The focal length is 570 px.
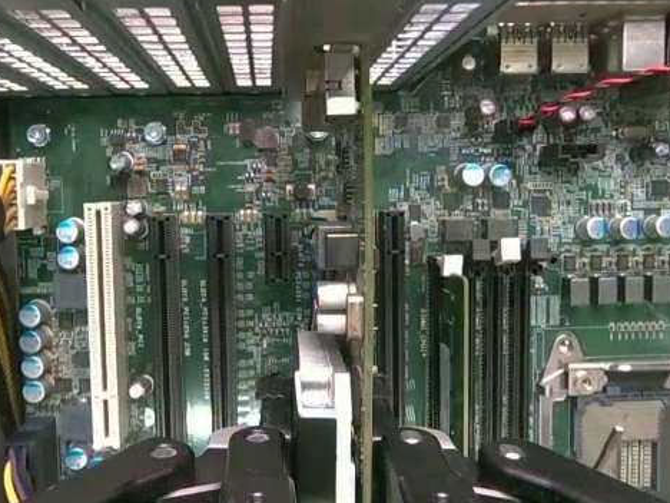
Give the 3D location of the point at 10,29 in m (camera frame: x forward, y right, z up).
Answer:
(0.113, -0.069, 0.048)

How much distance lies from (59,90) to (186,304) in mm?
86

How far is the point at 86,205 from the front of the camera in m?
0.184

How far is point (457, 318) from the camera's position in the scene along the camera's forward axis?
190mm

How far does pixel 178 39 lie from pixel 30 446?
145 mm

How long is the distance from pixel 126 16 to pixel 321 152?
0.103 m

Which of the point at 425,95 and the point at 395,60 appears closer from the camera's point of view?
the point at 395,60

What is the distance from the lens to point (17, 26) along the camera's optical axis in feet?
0.366

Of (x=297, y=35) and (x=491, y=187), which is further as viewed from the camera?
(x=491, y=187)

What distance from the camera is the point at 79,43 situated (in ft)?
0.420

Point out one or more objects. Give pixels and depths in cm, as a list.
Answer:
- motherboard (188, 159): 20.0 cm
- gpu (324, 387): 12.4 cm

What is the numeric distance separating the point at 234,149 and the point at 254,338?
0.070 meters

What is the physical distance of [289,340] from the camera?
0.688ft

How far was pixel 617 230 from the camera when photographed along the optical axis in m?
0.213

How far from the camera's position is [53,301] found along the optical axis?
0.637 ft

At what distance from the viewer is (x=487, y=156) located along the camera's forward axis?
0.695ft

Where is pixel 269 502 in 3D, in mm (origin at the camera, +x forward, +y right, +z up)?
(85, -10, -37)
